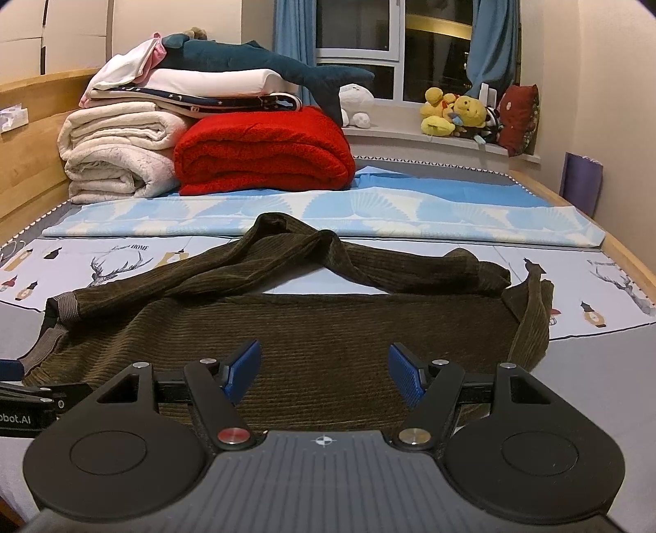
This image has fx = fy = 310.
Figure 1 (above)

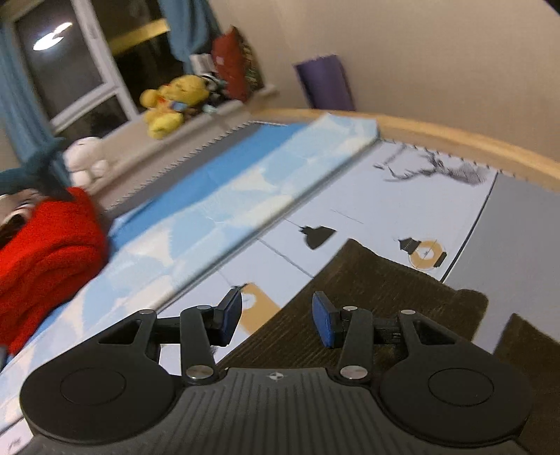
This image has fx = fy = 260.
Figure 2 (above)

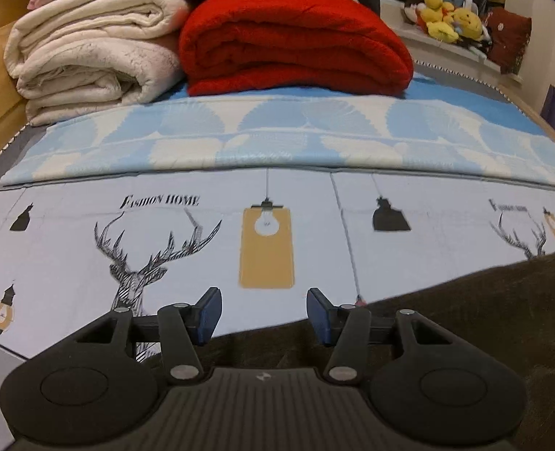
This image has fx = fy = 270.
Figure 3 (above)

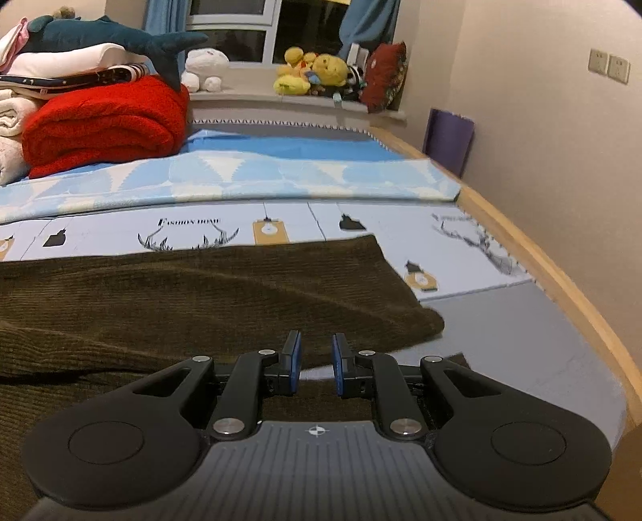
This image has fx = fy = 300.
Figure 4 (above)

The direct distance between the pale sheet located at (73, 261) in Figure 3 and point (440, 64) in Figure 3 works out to 142.6cm.
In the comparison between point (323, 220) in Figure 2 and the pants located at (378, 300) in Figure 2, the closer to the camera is the pants located at (378, 300) in Figure 2.
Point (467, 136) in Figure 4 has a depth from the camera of 111.5cm.
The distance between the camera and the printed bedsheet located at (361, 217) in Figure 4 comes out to 62.6cm.
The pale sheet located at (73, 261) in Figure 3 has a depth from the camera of 27.7cm.
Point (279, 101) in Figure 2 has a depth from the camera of 123.1cm.
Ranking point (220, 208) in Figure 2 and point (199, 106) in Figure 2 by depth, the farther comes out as point (199, 106) in Figure 2.
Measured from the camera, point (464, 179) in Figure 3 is 39.6cm away.
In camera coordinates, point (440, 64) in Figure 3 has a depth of 89.6cm.
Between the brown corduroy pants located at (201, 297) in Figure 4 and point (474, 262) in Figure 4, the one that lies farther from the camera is point (474, 262) in Figure 4.
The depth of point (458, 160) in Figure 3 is 42.2cm.
